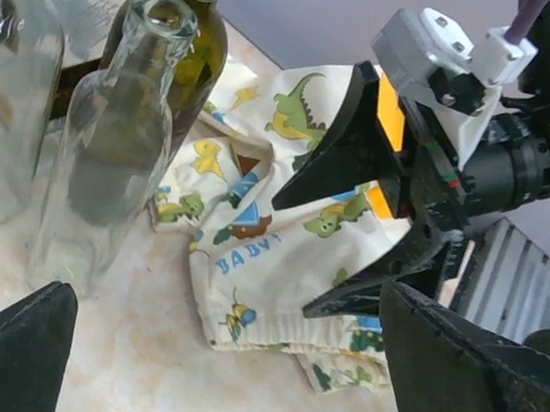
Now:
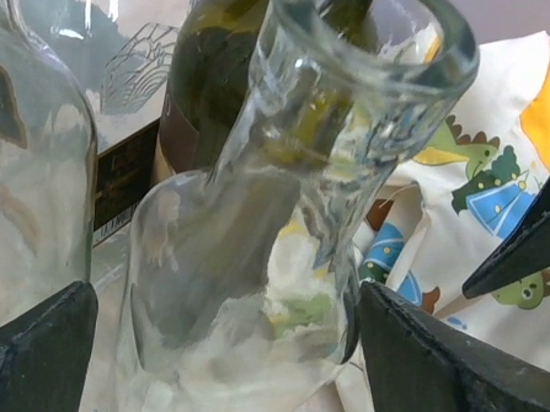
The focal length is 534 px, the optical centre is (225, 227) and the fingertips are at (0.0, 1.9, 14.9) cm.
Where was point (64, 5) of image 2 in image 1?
out of view
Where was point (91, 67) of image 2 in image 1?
[68, 16]
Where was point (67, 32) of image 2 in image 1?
out of view
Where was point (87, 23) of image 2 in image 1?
out of view
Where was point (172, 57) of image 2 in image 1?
[113, 21]
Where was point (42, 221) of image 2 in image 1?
[16, 107]
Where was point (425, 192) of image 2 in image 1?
[275, 152]
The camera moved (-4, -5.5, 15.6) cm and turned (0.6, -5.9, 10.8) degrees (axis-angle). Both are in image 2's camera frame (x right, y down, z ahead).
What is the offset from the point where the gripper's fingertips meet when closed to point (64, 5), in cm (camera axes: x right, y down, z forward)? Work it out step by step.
In image 1: out of view, so can't triangulate
Depth by eye: about 14.8 cm
Right of the camera = (x - centre x) * depth / focal length = (64 - 225) * 14.8 / 534 = -4.5 cm
Down from the camera = (y - centre y) * depth / focal length = (5 - 227) * 14.8 / 534 = -6.2 cm
Offset = (right, down, depth) - fingertips = (-4.5, -6.2, 14.8) - (0.0, 1.9, 14.9) = (-4.5, -8.1, -0.1) cm
Between the fingers? no
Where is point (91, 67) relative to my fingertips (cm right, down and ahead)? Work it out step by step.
In image 1: (68, 16)
Lens distortion: small, but there's too little parallax to triangulate reliably
Depth by eye: about 16.1 cm
Right of the camera = (x - centre x) * depth / focal length = (91 - 225) * 16.1 / 534 = -4.0 cm
Down from the camera = (y - centre y) * depth / focal length = (67 - 227) * 16.1 / 534 = -4.8 cm
Offset = (right, down, depth) - fingertips = (-4.0, -4.8, 16.1) - (0.0, 1.9, 14.9) = (-4.0, -6.7, 1.2) cm
Between the fingers? no
